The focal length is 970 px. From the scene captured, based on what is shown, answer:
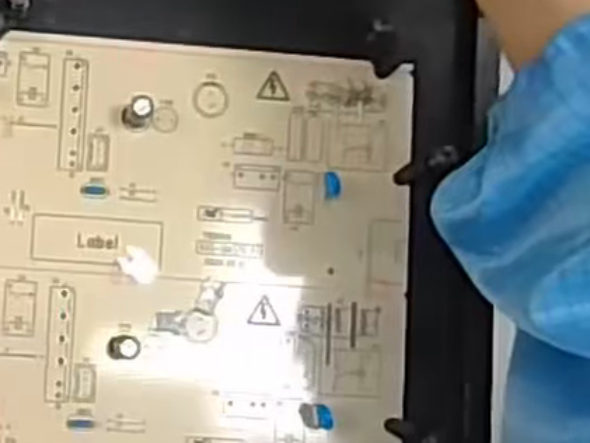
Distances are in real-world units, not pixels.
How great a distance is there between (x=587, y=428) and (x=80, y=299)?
0.533ft

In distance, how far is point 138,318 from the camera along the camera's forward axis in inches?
13.45

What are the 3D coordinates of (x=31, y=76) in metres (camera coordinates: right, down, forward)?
(-0.093, -0.053, 0.342)

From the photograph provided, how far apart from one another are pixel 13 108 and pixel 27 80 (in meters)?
0.011

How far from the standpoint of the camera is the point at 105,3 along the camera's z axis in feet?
1.172

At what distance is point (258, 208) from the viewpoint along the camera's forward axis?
0.361 meters

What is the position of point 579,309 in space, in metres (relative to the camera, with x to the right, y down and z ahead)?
(0.072, 0.024, 0.279)

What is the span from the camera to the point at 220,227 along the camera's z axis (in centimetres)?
35.6

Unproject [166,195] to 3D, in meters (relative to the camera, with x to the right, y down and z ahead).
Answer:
(-0.046, -0.010, 0.352)

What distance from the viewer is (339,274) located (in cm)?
36.7

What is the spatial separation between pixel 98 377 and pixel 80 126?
9.0cm

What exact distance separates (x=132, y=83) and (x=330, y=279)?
0.101 meters

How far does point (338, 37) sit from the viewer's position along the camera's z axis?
38.1 cm

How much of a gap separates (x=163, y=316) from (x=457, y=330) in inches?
4.12

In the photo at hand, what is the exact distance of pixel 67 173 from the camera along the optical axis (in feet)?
1.120

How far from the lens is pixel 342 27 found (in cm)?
38.2

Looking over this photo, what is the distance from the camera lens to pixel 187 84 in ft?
1.180
